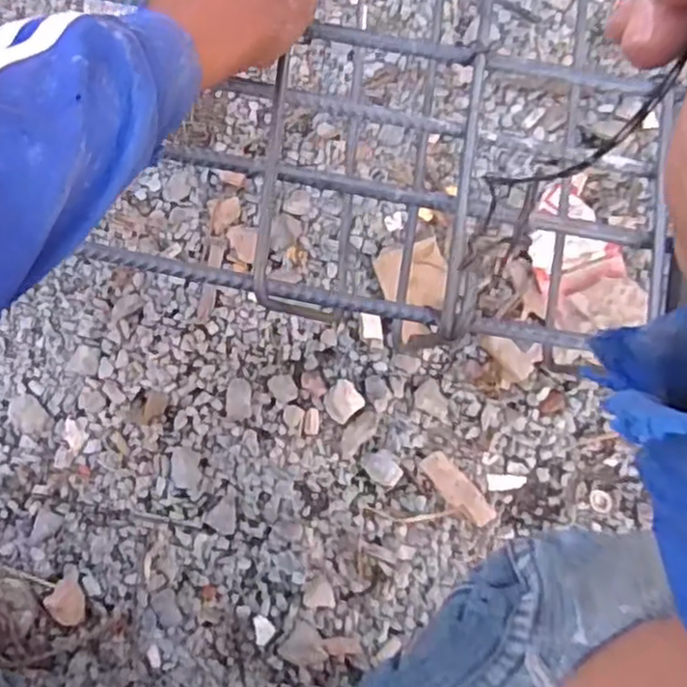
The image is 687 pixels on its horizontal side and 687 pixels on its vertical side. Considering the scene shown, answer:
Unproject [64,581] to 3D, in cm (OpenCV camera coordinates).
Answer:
(-21.3, 17.6, 55.5)

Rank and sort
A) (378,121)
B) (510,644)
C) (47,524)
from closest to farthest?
(510,644) → (47,524) → (378,121)

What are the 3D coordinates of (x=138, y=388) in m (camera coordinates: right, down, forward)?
(-0.168, 0.035, 0.580)

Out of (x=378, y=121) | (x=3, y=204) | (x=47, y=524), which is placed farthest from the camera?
(x=378, y=121)

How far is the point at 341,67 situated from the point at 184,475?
371 mm

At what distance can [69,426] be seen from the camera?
1.874 ft

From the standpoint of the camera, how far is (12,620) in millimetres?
549

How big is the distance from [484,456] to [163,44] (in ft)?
1.450

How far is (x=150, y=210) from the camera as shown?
58.8 centimetres

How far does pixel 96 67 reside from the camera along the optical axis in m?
0.254

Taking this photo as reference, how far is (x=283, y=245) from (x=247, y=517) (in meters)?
0.217

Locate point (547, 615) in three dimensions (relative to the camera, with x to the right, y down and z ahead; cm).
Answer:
(7.1, 9.5, 29.5)

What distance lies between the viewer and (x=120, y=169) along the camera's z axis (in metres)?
0.277

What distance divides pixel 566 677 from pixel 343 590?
0.337m

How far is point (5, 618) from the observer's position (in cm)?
54.9

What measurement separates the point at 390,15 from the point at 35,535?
0.523 m

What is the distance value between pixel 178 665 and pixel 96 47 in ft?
1.553

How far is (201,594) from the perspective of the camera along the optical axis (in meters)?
0.578

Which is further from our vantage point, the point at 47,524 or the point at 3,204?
the point at 47,524

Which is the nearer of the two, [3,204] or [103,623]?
[3,204]

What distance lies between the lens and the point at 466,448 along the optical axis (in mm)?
622

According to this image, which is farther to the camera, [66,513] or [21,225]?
[66,513]

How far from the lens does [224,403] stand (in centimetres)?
59.4
